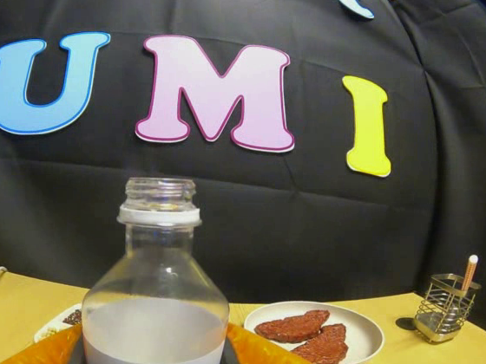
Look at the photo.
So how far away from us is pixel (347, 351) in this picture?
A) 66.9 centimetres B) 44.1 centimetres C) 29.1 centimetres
C
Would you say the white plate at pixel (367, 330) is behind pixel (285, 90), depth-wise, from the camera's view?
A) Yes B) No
B
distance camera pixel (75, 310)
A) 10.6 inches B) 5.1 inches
A
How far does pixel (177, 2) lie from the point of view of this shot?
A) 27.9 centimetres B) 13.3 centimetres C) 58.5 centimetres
C
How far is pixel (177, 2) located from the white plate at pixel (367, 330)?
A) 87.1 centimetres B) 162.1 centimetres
A
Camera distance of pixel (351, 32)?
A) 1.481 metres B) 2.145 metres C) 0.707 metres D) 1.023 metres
C
